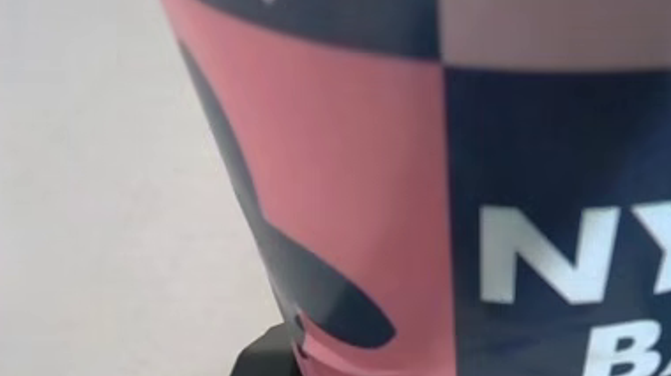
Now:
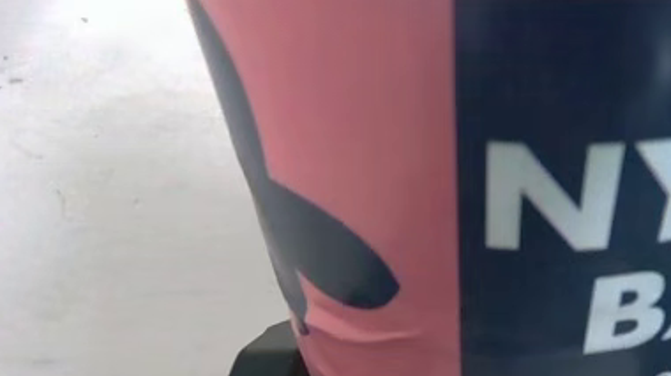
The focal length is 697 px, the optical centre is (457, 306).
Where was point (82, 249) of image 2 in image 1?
out of view
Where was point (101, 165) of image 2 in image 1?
out of view
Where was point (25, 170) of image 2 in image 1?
out of view
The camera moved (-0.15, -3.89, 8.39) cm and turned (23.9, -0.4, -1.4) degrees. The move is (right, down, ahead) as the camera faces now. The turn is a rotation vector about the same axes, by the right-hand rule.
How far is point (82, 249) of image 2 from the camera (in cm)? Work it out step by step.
Match in image 1: out of view, so can't triangulate
Depth: about 14.9 cm
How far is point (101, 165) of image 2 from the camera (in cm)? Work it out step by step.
Match in image 1: out of view, so can't triangulate
Depth: about 17.3 cm
